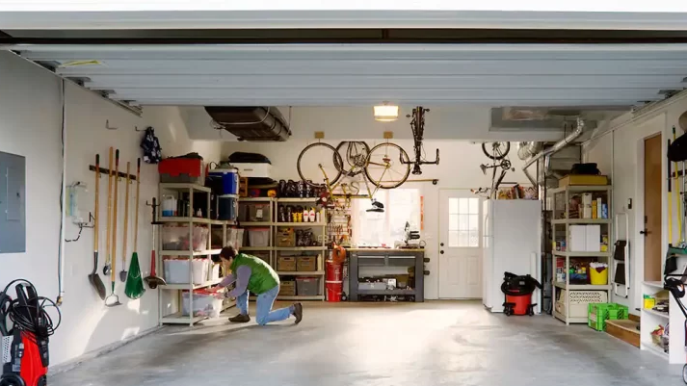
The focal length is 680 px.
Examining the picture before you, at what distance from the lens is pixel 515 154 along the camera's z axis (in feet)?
40.0

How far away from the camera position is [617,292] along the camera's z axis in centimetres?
846

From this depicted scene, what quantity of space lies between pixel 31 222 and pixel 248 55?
92.2 inches

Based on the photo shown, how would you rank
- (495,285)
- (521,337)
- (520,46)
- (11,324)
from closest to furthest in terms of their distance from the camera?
(520,46) → (11,324) → (521,337) → (495,285)

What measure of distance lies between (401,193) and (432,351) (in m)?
5.90

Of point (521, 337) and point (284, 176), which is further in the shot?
point (284, 176)

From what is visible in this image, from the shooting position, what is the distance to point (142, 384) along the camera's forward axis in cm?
547

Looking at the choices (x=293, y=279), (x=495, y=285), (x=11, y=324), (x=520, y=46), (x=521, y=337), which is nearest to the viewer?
(x=520, y=46)

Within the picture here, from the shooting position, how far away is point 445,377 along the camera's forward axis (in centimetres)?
555

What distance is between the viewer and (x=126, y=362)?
6446 millimetres

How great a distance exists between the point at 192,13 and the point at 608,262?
7037 millimetres

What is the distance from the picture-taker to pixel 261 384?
5.40 meters

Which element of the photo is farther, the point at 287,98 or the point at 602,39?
the point at 287,98

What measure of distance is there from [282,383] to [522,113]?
5295mm

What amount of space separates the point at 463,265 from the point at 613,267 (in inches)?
149

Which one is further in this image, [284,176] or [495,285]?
[284,176]

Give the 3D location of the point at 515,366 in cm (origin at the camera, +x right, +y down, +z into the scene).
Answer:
(154, 156, 604)

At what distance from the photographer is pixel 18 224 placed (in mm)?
5446

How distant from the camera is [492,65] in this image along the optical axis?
5.01 m

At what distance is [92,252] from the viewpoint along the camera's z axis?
6.78 meters

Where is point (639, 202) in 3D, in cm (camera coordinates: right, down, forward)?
(338, 11, 762)

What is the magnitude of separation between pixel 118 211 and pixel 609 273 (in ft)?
20.0

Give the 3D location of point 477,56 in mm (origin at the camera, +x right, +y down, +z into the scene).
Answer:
(930, -948, 4715)
